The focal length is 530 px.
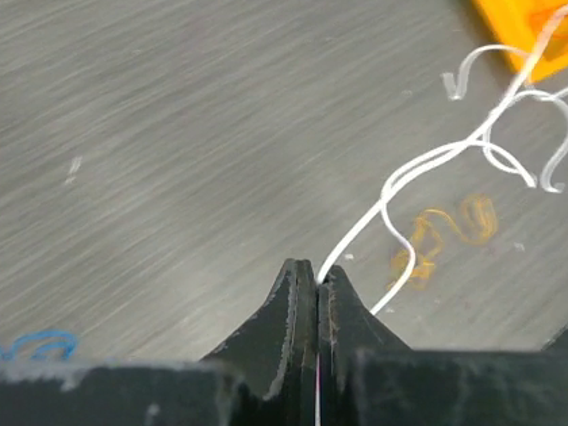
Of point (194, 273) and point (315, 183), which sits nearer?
point (194, 273)

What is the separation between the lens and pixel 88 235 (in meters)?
0.43

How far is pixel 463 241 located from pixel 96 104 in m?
0.35

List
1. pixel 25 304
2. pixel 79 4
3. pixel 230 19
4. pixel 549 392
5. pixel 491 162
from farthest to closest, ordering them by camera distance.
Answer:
pixel 491 162 → pixel 230 19 → pixel 79 4 → pixel 25 304 → pixel 549 392

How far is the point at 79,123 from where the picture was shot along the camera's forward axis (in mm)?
434

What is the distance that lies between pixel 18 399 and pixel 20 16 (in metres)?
0.47

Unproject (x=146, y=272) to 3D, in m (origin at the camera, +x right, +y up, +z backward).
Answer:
(-0.108, -0.047, -0.433)

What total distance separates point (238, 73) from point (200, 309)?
205mm

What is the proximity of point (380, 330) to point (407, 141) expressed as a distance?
43.3 cm

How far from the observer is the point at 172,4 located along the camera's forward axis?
1.525 ft

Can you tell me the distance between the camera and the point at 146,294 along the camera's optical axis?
43.1 cm

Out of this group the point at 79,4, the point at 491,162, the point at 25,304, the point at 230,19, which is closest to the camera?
the point at 25,304

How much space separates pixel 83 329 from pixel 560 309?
45.0 cm

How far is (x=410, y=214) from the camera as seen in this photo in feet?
1.63

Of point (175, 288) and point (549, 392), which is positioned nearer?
point (549, 392)

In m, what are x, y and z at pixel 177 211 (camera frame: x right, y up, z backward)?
(-0.086, 0.001, -0.445)

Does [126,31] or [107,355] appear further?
[126,31]

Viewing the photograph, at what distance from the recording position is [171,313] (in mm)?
434

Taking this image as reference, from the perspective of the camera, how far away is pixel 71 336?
0.41 metres

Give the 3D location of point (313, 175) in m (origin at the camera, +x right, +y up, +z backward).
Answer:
(0.027, 0.034, -0.477)

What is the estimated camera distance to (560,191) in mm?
543

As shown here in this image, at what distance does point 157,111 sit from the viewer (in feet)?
1.48

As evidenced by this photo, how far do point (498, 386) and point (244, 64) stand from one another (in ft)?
1.53
